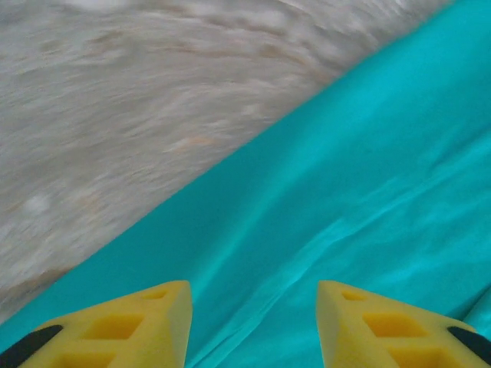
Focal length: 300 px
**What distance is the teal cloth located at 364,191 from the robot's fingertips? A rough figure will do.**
Roughly 95 mm

